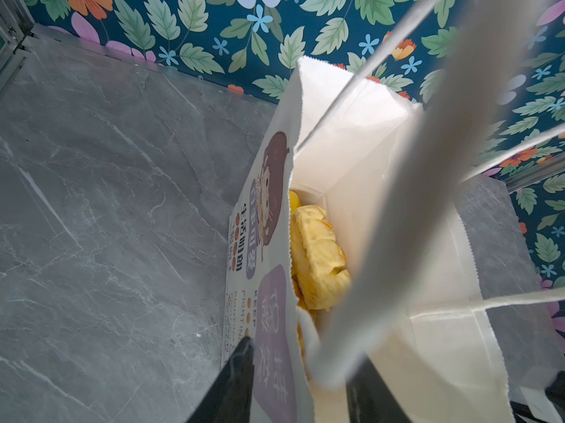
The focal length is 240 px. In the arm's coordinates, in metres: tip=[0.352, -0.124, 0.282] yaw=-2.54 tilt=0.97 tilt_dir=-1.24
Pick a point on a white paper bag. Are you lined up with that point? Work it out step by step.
White paper bag: at (369, 147)
Spot straight below the gripper: (298, 350)
Error right in the image: about 0.086 m
Error up in the image: about 0.154 m
Image right, in the arm's axes = (cos(yaw), sin(yaw)) = (cos(-2.54), sin(-2.54)) = (-0.824, -0.566)
Image up, in the arm's axes = (-sin(yaw), cos(yaw)) = (0.566, -0.824)
Move = error right * image right + error up * image up = 0.086 * (-0.824, -0.566) + 0.154 * (0.566, -0.824) = (0.016, -0.176) m
New position = tip + move = (0.352, -0.124) + (0.016, -0.176) = (0.368, -0.300) m
Distance to move = sqrt(0.016^2 + (-0.176)^2) = 0.177 m
Lined up (within 0.02 m)? 0.177 >= 0.02, so no
